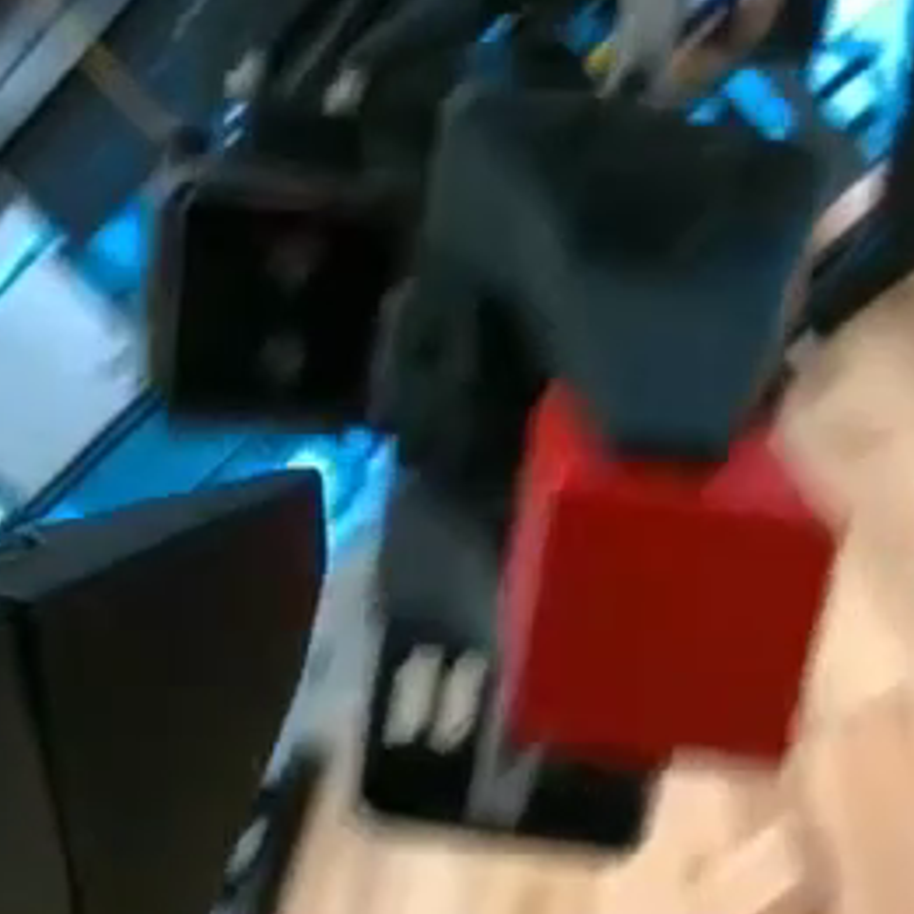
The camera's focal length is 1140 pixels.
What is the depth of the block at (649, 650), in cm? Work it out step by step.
Physical size ≈ 3.2 cm
Opposite edges: (627, 764), (687, 465)
Apparent size = √((687 - 627)² + (764 - 465)²) = 305 px
Depth = focal length × physical size / apparent size = 1140 × 3.2 / 305 = 12.0 cm
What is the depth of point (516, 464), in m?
0.20
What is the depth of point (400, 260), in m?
0.21
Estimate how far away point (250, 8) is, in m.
0.26
